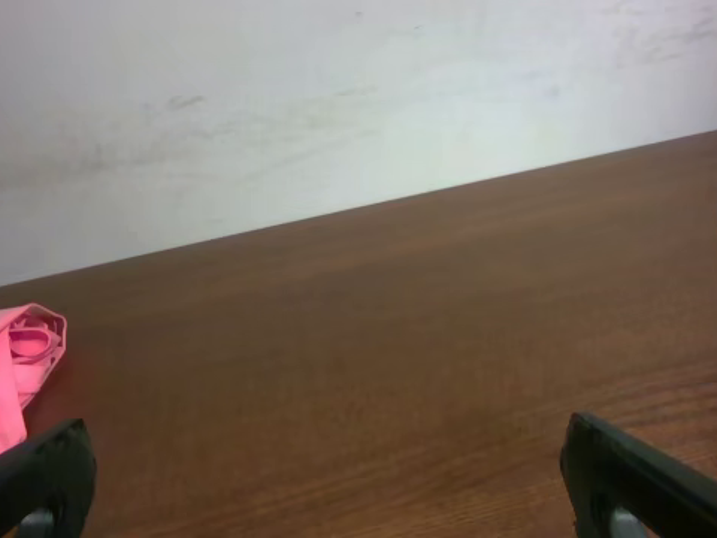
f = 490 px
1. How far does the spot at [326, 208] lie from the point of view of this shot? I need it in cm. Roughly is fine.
63 cm
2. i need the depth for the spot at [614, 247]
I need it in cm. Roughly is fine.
47 cm
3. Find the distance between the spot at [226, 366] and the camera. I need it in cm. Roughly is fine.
39 cm
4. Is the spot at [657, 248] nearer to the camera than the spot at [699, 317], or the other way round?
The spot at [699, 317]
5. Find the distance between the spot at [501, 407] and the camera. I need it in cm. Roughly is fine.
32 cm
